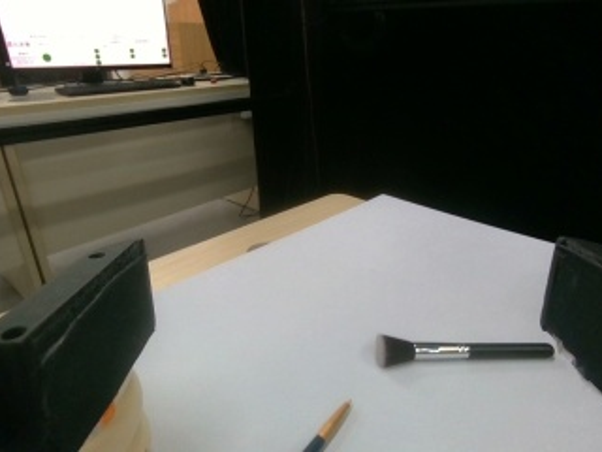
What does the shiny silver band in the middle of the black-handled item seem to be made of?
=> Shiny metal
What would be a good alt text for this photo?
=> A makeup-style brush and a slim, pointed item lie on a white surface between two open black gripper jaws, with a lit monitor in the background.
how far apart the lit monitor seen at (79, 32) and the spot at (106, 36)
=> Somewhere around 9.1 centimetres.
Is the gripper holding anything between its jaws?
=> No, the jaws are wide open and nothing is gripped between them.
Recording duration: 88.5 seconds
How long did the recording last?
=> The recording lasted 88.5 seconds.
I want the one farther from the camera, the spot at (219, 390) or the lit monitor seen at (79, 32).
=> The lit monitor seen at (79, 32) is deeper.
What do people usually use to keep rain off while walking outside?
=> An umbrella or a raincoat
